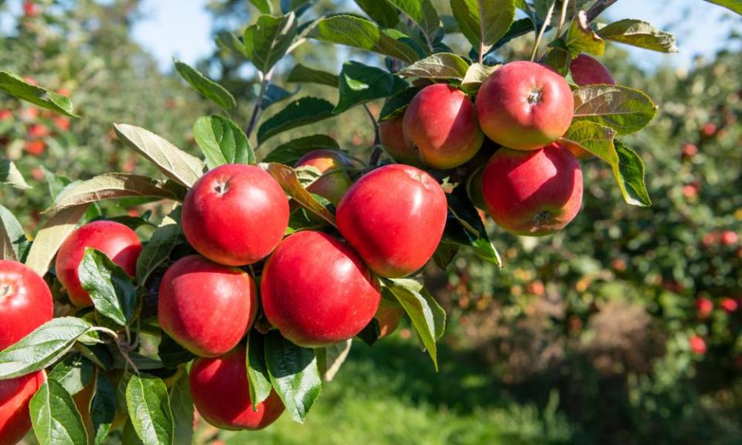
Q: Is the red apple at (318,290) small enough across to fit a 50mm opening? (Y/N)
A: N
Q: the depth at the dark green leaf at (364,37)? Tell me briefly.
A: Close to 642mm.
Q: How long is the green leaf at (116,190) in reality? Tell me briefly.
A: Estimated 85mm.
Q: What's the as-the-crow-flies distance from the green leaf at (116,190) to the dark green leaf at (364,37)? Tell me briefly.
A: Around 202mm, point to point.
